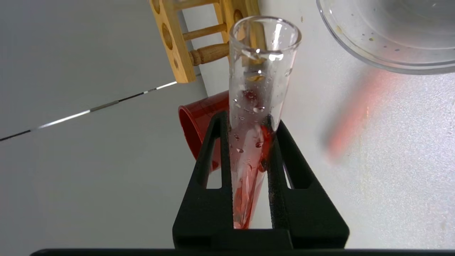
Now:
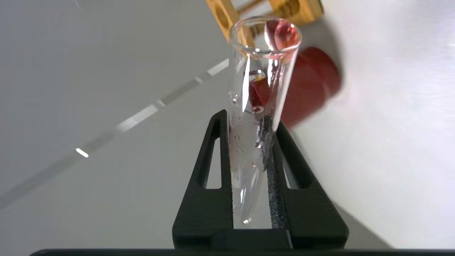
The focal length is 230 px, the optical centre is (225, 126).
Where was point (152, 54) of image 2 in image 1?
[90, 57]
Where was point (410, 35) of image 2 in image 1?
[338, 98]
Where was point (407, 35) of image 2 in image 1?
[336, 97]
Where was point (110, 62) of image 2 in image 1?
[33, 54]
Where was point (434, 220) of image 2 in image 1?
out of view
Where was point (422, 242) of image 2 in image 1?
out of view
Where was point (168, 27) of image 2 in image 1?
[115, 33]
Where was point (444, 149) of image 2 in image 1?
[355, 208]
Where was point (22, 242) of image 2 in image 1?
out of view
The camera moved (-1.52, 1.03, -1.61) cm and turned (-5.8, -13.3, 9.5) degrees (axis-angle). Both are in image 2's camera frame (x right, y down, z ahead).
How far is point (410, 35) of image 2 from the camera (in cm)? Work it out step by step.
Match in image 1: (338, 98)
Lens distortion: small
Without the rotation = (338, 98) rotated by (5.8, 13.3, -9.5) degrees = (408, 41)
Parallax in y = 41 - 35 = 6 px, too small to triangulate
Estimated depth: about 16.0 cm
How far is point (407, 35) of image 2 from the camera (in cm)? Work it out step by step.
Match in image 1: (336, 97)
Lens distortion: small
Without the rotation = (336, 97) rotated by (5.8, 13.3, -9.5) degrees = (405, 40)
Parallax in y = 40 - 35 = 5 px, too small to triangulate
Estimated depth: about 16.1 cm
